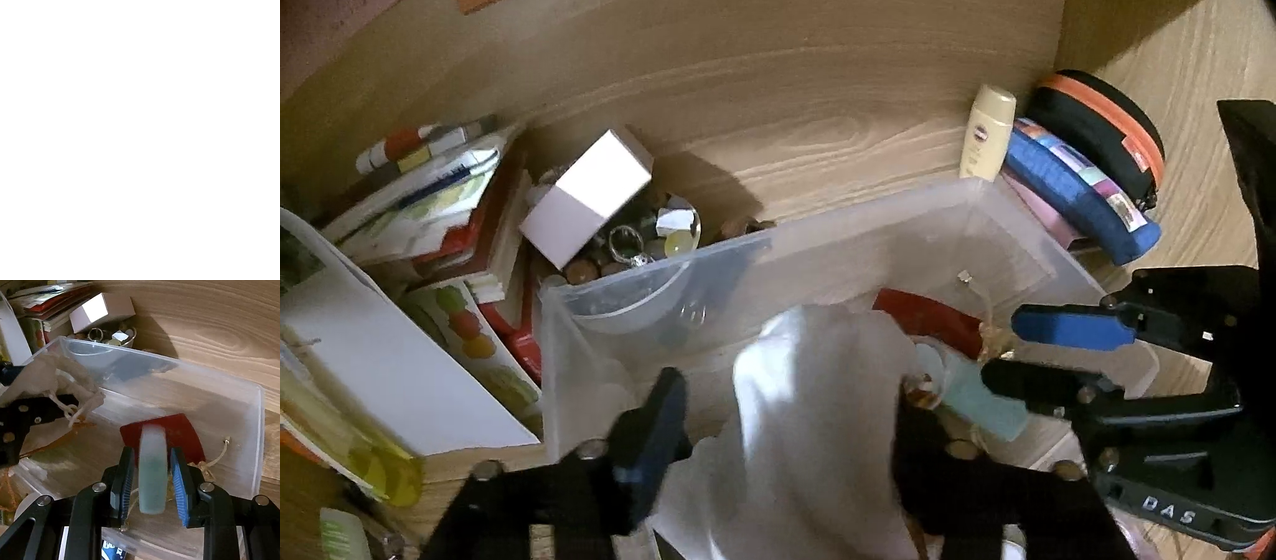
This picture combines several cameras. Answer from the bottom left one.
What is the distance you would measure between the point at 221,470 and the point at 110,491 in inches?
5.46

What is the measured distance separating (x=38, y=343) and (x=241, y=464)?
33.1 centimetres

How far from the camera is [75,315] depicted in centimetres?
22.2

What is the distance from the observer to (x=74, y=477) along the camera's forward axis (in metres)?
0.178

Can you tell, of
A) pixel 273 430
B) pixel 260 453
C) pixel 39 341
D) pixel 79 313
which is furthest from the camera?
pixel 39 341

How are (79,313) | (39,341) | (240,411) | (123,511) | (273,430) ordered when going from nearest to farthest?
1. (123,511)
2. (240,411)
3. (273,430)
4. (79,313)
5. (39,341)

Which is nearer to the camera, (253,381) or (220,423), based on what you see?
(220,423)

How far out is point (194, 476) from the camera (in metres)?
0.086

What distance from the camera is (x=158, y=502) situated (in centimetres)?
10.5

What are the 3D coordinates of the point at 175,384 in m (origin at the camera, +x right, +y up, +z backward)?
(0.037, 0.038, -0.189)

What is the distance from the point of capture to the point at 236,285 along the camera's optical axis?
0.521ft

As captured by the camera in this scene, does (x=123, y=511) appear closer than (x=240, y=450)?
Yes

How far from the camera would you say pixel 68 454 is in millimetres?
196

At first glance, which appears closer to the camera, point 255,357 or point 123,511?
point 123,511

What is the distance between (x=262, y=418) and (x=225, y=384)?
5.1 centimetres

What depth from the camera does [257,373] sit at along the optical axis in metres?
0.235

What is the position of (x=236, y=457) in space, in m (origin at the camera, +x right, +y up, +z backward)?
(0.105, -0.043, -0.178)

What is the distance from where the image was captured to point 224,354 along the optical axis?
242mm

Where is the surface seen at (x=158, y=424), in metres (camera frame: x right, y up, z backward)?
(0.021, -0.005, -0.203)

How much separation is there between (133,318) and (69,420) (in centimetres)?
21.5

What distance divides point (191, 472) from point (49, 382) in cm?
10.3

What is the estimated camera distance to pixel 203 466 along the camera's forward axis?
0.531ft

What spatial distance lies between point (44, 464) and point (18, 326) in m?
0.193
